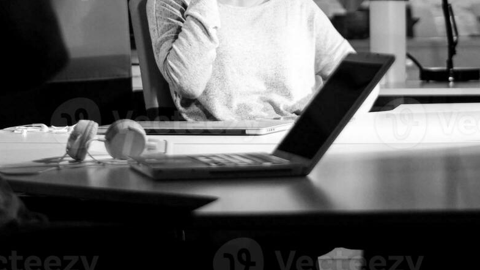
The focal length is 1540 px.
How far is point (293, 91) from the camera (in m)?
3.46
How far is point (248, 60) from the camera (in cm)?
348.5
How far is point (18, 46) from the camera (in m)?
1.89
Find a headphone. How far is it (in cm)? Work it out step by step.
Position in the image: (114, 139)
Endpoints: (68, 140), (150, 141)
Apparent size = sqrt((150 - 68)^2 + (141 - 140)^2) = 82 px
Real size ≈ 12.5 cm
Distance = focal length * real size / apparent size = 1540 * 12.5 / 82 = 234.8 cm
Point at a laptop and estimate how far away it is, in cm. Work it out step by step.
Position in the image: (296, 140)
Endpoints: (148, 176), (394, 60)
Apparent size = sqrt((394 - 148)^2 + (176 - 60)^2) = 272 px
Real size ≈ 39.1 cm
Distance = focal length * real size / apparent size = 1540 * 39.1 / 272 = 221.4 cm
